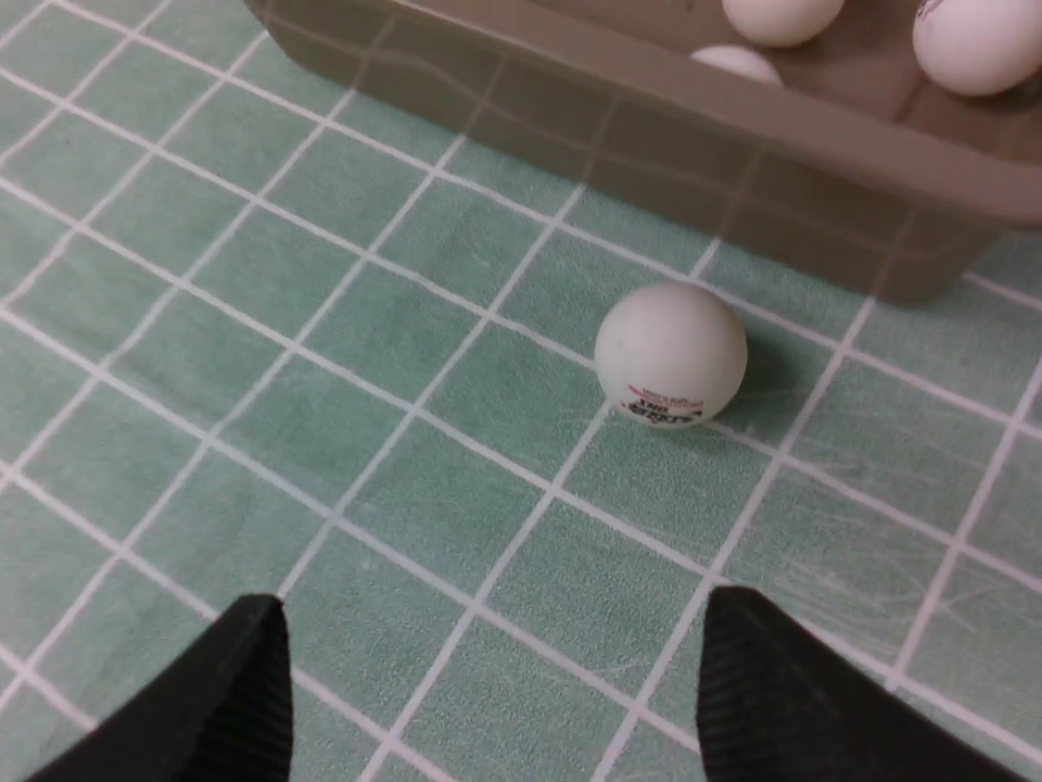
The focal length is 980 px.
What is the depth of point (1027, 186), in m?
0.198
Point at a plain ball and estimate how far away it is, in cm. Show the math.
Pixel: (672, 340)
Opposite edges: (595, 355), (747, 355)
Span in the image = 747 − 595 = 152 px
Real span ≈ 3.9 cm
Depth = focal length × real span / span in the image = 980 × 3.9 / 152 = 25.1 cm
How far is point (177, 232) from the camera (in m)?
0.338
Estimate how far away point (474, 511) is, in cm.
27.5
